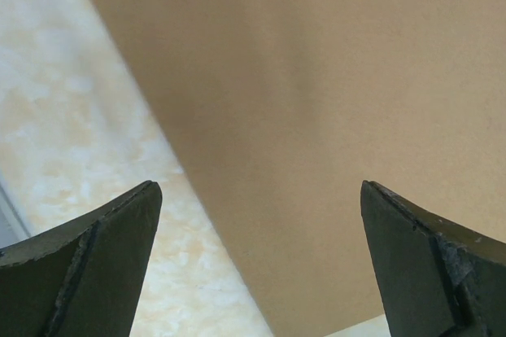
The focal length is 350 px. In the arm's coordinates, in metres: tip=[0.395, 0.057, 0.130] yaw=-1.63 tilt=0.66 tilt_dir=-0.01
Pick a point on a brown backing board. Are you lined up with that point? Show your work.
Brown backing board: at (343, 64)
Where the gripper would land if it went straight down: (264, 138)
Gap right in the picture ≈ 0.054 m
Gap up in the picture ≈ 0.052 m
Picture right, in the arm's axes = (cos(yaw), sin(yaw)) = (cos(-1.63), sin(-1.63)) = (-0.059, -0.998)
Picture up, in the arm's axes = (-sin(yaw), cos(yaw)) = (0.998, -0.059)
Move = gap right × picture right + gap up × picture up = 0.054 × (-0.059, -0.998) + 0.052 × (0.998, -0.059) = (0.049, -0.057) m
Target = tip + move = (0.395, 0.057) + (0.049, -0.057) = (0.444, 0.000) m
Length of the move = √(0.049² + (-0.057)²) = 0.075 m
Lined up (within 0.02 m)? 0.075 ≥ 0.02, so no
